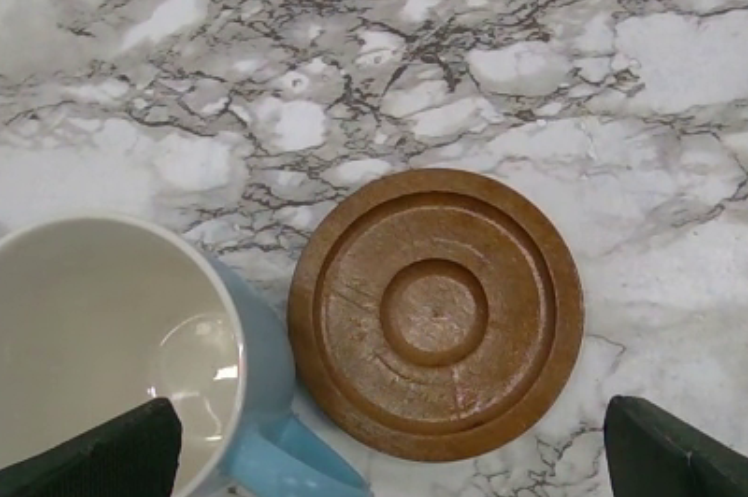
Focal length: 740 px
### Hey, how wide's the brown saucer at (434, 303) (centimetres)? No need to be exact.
Maybe 11 centimetres.

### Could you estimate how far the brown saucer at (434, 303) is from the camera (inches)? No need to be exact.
It's 11 inches away.

